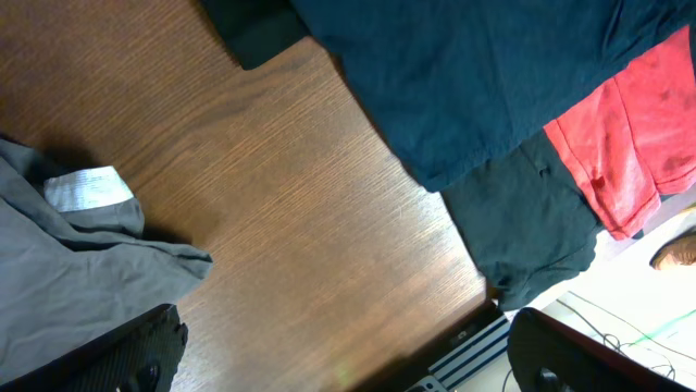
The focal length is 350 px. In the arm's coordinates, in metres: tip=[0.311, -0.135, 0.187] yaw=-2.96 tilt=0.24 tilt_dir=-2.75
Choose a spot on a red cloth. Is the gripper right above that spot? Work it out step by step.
Red cloth: pixel (622, 136)
Spot straight below the gripper: (286, 147)
Gap right in the picture ≈ 0.298 m
Gap up in the picture ≈ 0.001 m
Picture right, in the arm's axes = (cos(yaw), sin(yaw)) = (cos(-2.96), sin(-2.96)) = (-0.984, -0.181)
Picture up, in the arm's axes = (-sin(yaw), cos(yaw)) = (0.181, -0.984)
Move = gap right × picture right + gap up × picture up = 0.298 × (-0.984, -0.181) + 0.001 × (0.181, -0.984) = (-0.293, -0.055) m
Target = tip + move = (0.311, -0.135) + (-0.293, -0.055) = (0.018, -0.190) m
Distance to move = √((-0.293)² + (-0.055)²) = 0.298 m
Lined up (within 0.02 m)? 0.298 ≥ 0.02, so no
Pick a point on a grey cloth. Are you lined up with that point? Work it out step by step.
Grey cloth: pixel (85, 276)
Spot straight below the gripper: (286, 147)
Gap right in the picture ≈ -0.151 m
Gap up in the picture ≈ -0.082 m
Picture right, in the arm's axes = (cos(yaw), sin(yaw)) = (cos(-2.96), sin(-2.96)) = (-0.984, -0.181)
Picture up, in the arm's axes = (-sin(yaw), cos(yaw)) = (0.181, -0.984)
Move = gap right × picture right + gap up × picture up = -0.151 × (-0.984, -0.181) + (-0.082) × (0.181, -0.984) = (0.134, 0.108) m
Target = tip + move = (0.311, -0.135) + (0.134, 0.108) = (0.445, -0.027) m
Distance to move = √(0.134² + 0.108²) = 0.172 m
Lined up (within 0.02 m)? 0.172 ≥ 0.02, so no
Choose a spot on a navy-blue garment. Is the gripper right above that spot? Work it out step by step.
Navy-blue garment: pixel (468, 70)
Spot straight below the gripper: (286, 147)
Gap right in the picture ≈ 0.135 m
Gap up in the picture ≈ 0.058 m
Picture right, in the arm's axes = (cos(yaw), sin(yaw)) = (cos(-2.96), sin(-2.96)) = (-0.984, -0.181)
Picture up, in the arm's axes = (-sin(yaw), cos(yaw)) = (0.181, -0.984)
Move = gap right × picture right + gap up × picture up = 0.135 × (-0.984, -0.181) + 0.058 × (0.181, -0.984) = (-0.122, -0.082) m
Target = tip + move = (0.311, -0.135) + (-0.122, -0.082) = (0.189, -0.217) m
Distance to move = √((-0.122)² + (-0.082)²) = 0.147 m
Lined up (within 0.02 m)? 0.147 ≥ 0.02, so no
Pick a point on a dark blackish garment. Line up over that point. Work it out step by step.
Dark blackish garment: pixel (527, 223)
Spot straight below the gripper: (286, 147)
Gap right in the picture ≈ 0.227 m
Gap up in the picture ≈ -0.083 m
Picture right, in the arm's axes = (cos(yaw), sin(yaw)) = (cos(-2.96), sin(-2.96)) = (-0.984, -0.181)
Picture up, in the arm's axes = (-sin(yaw), cos(yaw)) = (0.181, -0.984)
Move = gap right × picture right + gap up × picture up = 0.227 × (-0.984, -0.181) + (-0.083) × (0.181, -0.984) = (-0.238, 0.041) m
Target = tip + move = (0.311, -0.135) + (-0.238, 0.041) = (0.073, -0.094) m
Distance to move = √((-0.238)² + 0.041²) = 0.242 m
Lined up before the move (within 0.02 m)? 0.242 ≥ 0.02, so no
